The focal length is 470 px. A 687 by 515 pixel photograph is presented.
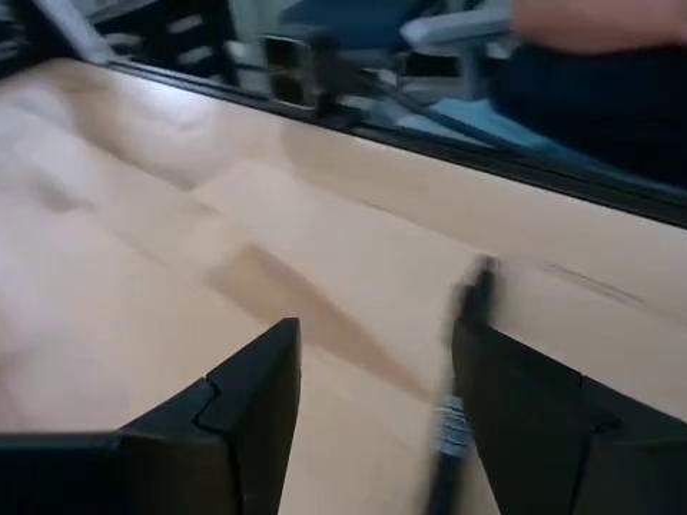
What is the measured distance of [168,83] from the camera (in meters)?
0.43

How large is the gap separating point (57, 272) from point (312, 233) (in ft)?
0.45

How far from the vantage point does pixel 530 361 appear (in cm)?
8.1

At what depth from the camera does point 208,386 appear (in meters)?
0.07

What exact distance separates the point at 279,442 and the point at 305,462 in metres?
0.07

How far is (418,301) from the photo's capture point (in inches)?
7.29

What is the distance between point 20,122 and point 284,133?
28.0cm

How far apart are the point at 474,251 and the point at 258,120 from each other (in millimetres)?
203

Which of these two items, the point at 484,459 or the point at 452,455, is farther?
the point at 452,455

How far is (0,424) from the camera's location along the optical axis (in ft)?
0.57

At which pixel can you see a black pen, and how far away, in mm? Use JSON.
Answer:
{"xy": [452, 431], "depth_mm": 141}

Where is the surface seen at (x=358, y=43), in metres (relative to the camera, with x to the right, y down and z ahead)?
(0.049, -0.696, 1.508)

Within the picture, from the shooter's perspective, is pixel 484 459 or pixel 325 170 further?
pixel 325 170

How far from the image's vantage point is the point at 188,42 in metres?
0.67

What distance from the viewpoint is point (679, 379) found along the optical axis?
0.469 ft

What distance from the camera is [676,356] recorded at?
0.488ft

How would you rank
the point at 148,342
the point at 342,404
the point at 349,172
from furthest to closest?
the point at 349,172, the point at 148,342, the point at 342,404

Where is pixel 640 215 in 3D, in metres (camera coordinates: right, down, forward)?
(0.129, -0.018, 0.200)
